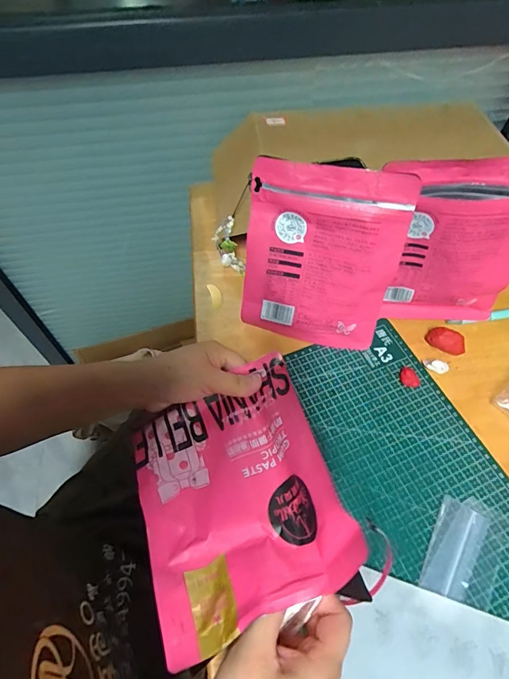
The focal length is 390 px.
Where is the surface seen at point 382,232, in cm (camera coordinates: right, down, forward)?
(12.3, -10.3, 37.7)

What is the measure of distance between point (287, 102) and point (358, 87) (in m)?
0.109

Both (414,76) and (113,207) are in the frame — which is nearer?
(414,76)

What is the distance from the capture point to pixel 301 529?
0.275 metres

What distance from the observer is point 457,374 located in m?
0.453

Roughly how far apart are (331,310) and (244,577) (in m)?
0.270

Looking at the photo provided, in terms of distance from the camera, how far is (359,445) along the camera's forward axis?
0.402 m

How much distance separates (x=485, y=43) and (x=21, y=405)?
2.535 feet

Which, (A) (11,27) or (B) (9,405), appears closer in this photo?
(B) (9,405)

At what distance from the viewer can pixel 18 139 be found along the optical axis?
22.84 inches

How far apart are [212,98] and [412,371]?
47.6cm

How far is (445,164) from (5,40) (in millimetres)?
534

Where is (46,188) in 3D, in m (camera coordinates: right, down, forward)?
(-0.349, -0.254, 0.659)

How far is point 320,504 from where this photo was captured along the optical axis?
0.261 m

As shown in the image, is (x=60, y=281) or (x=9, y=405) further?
(x=60, y=281)

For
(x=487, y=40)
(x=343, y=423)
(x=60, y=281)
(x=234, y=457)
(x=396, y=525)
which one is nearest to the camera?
(x=234, y=457)

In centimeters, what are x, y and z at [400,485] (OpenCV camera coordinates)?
(14.2, 14.2, 38.1)

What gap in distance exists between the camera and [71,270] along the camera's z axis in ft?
2.696

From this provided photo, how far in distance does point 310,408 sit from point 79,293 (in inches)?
26.34

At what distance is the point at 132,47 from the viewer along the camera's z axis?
51.2cm

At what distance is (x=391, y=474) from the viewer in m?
0.387

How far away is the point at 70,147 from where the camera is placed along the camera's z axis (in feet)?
1.980

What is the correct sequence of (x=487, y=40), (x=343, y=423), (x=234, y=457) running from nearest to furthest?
(x=234, y=457) < (x=343, y=423) < (x=487, y=40)
